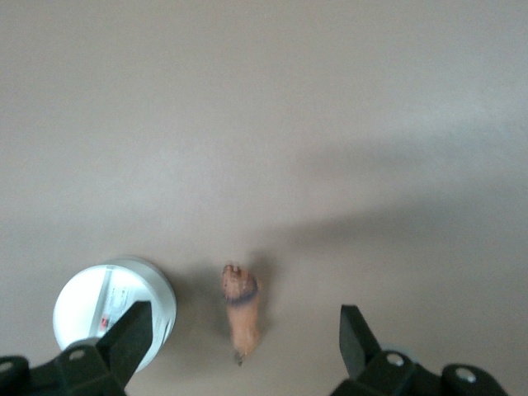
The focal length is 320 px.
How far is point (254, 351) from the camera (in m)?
0.36
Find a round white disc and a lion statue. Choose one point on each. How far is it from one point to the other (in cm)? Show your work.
Round white disc: at (99, 304), depth ≈ 31.5 cm
Lion statue: at (242, 312), depth ≈ 29.4 cm
Gap across the image ≈ 14.3 cm
Depth gap = 31.5 - 29.4 = 2.1 cm
Straight-line distance = √(gap across the image² + depth gap²) = √(14.3² + 2.1²) = 14.5 cm
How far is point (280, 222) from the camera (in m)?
0.35
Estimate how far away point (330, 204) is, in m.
0.34
